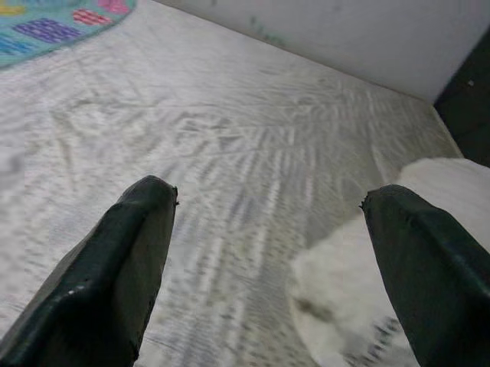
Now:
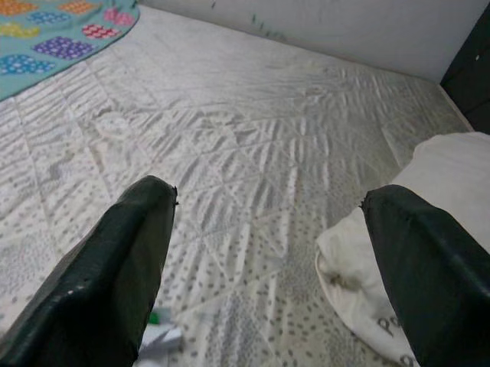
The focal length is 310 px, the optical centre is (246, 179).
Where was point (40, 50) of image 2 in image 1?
[21, 31]
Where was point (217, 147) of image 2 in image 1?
[198, 152]
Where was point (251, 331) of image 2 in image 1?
[209, 360]
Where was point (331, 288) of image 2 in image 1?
[301, 316]
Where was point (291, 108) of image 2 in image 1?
[281, 117]
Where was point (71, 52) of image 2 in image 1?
[55, 36]
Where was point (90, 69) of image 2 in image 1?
[74, 56]
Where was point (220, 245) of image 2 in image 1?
[188, 260]
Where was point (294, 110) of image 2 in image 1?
[284, 119]
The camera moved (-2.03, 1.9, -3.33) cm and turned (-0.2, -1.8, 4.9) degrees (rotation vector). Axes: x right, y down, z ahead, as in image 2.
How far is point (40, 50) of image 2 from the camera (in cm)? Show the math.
In image 1: (21, 31)
Lens distortion: small
Without the rotation = (21, 31) rotated by (0.2, 1.8, -4.9) degrees = (24, 52)
Disparity in x = 24 - 40 = -16 px
Pixels from centre = 24 - 246 = -222 px
Depth = (focal length * move right - pixels from centre * move ahead) / disparity = (310 * (-2.03) - (-222) * (-3.33)) / (-16) = (-629.3 - 739.26) / (-16) = -1368.56 / (-16) = 85.5 cm
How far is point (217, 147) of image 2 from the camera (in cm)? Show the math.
In image 1: (198, 152)
Lens distortion: small
Without the rotation = (198, 152) rotated by (0.2, 1.8, -4.9) degrees = (206, 155)
Disparity in x = 206 - 217 = -11 px
Pixels from centre = 206 - 246 = -40 px
Depth = (focal length * move right - pixels from centre * move ahead) / disparity = (310 * (-2.03) - (-40) * (-3.33)) / (-11) = (-629.3 - 133.2) / (-11) = -762.5 / (-11) = 69.3 cm
